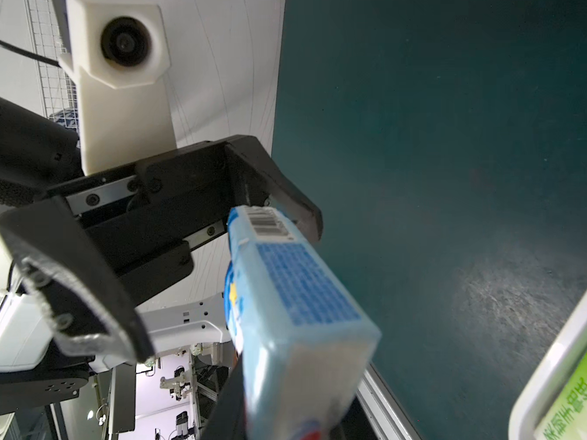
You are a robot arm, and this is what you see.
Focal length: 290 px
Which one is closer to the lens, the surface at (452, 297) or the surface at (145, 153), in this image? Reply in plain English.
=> In the depth comparison of the surface at (452, 297) and the surface at (145, 153), the closer one is the surface at (145, 153).
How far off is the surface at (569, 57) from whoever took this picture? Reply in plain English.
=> Measured from the camera, the surface at (569, 57) is 7.6 inches away.
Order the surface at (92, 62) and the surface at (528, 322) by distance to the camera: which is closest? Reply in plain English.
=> Checking the surface at (92, 62) against the surface at (528, 322), the one with less depth is the surface at (92, 62).
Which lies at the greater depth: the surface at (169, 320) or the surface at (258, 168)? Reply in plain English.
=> Checking the surface at (169, 320) against the surface at (258, 168), the farther from the camera turns out to be the surface at (169, 320).
